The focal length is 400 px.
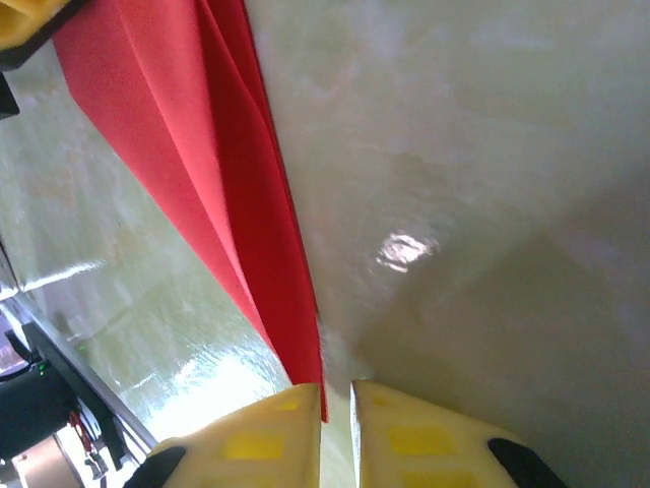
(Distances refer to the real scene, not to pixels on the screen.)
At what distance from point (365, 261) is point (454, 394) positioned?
1.21 inches

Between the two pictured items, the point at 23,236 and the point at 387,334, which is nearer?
the point at 387,334

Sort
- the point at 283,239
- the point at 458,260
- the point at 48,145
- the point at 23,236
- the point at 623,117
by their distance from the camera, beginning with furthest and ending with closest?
the point at 23,236, the point at 48,145, the point at 283,239, the point at 458,260, the point at 623,117

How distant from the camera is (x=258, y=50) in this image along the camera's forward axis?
0.257ft

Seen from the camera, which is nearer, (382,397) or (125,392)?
(382,397)

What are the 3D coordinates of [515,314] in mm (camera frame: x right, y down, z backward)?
(29, 11, -62)

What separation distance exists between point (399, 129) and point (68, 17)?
0.331ft

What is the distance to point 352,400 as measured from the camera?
0.292 ft

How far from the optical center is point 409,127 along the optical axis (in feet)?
0.21

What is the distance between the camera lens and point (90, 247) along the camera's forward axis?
0.637 ft

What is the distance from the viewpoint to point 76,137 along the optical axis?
0.16 meters

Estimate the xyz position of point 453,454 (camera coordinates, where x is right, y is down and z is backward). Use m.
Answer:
(0.019, 0.033, -0.061)

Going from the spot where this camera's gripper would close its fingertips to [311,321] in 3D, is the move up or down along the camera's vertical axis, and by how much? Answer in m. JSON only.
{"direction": "up", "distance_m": 0.018}

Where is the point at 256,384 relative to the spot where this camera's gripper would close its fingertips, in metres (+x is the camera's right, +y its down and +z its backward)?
(-0.025, 0.009, -0.035)

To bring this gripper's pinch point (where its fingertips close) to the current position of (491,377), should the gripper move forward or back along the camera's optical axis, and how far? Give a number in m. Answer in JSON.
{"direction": "back", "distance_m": 0.024}

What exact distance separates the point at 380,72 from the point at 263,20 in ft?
0.09

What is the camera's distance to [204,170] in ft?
0.30

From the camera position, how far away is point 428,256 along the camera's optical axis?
0.07 meters

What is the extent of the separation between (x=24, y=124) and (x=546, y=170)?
0.24 meters

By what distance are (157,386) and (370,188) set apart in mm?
179

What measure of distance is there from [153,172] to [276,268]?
0.189ft

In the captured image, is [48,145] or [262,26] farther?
[48,145]

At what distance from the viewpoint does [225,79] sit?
0.08m

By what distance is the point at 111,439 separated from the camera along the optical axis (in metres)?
0.32

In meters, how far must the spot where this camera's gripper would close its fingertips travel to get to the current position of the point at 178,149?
0.07

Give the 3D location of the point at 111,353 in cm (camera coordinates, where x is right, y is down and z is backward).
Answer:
(-13.3, 6.7, -24.0)

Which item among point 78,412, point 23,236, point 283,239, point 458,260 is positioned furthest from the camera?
point 78,412
